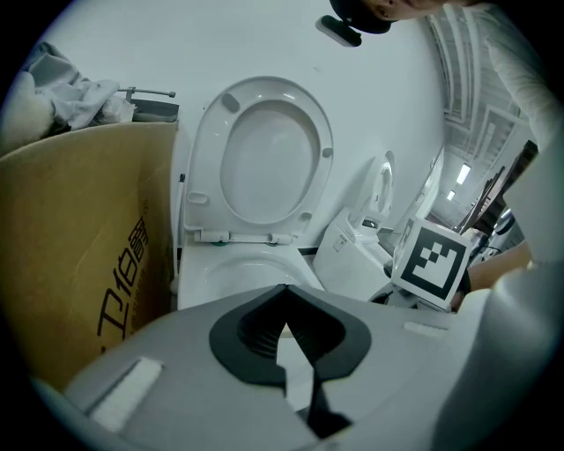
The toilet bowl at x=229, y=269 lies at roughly 14.7 in from the camera.
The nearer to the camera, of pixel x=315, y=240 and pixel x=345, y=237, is pixel x=345, y=237.
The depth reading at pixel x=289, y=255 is 16.9 in.
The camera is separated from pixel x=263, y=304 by 2.8 in.
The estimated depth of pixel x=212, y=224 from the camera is 11.7 in.
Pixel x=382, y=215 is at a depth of 31.7 in.
